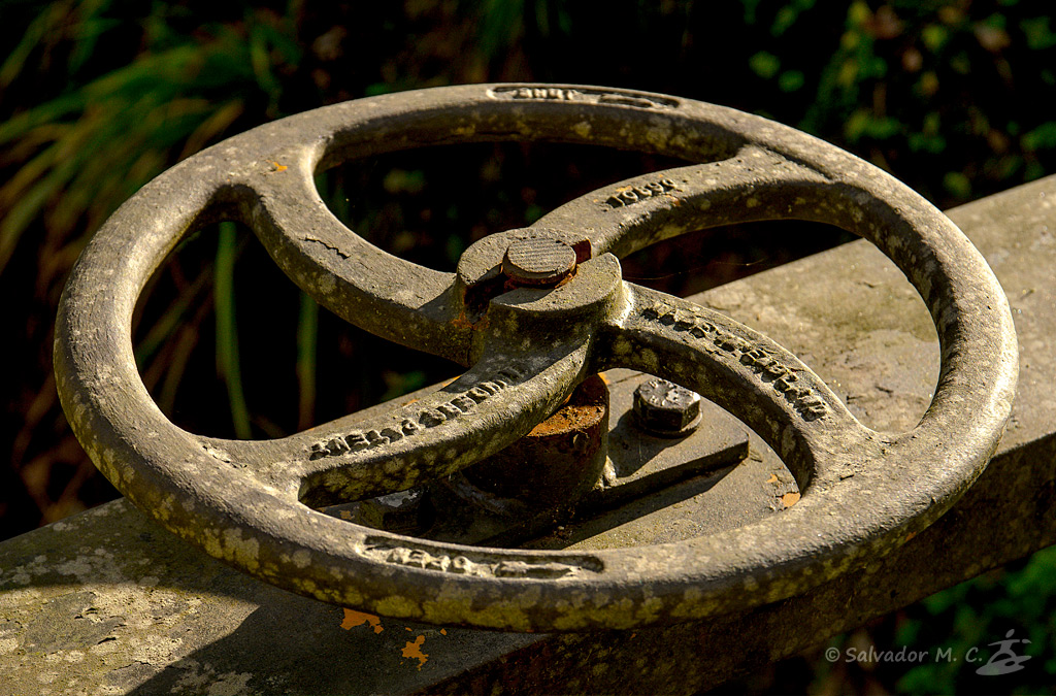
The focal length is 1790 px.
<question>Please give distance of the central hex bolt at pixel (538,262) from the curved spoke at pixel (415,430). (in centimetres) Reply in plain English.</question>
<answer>Straight-line distance, the central hex bolt at pixel (538,262) to the curved spoke at pixel (415,430): 10.8cm.</answer>
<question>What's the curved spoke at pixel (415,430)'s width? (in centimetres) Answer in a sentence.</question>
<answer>The real-world width of the curved spoke at pixel (415,430) is close to 3.0cm.</answer>
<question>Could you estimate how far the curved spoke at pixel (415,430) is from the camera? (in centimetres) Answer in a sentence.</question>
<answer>The camera is separated from the curved spoke at pixel (415,430) by 70.1cm.</answer>
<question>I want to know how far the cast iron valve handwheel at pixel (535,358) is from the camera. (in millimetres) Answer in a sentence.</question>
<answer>The camera is separated from the cast iron valve handwheel at pixel (535,358) by 749mm.</answer>
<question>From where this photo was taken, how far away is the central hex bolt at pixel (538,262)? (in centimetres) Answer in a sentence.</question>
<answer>From where the picture was taken, the central hex bolt at pixel (538,262) is about 77.0cm away.</answer>
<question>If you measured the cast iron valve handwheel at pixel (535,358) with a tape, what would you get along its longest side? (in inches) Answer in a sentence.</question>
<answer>The real-world length of the cast iron valve handwheel at pixel (535,358) comes to approximately 15.7in.</answer>
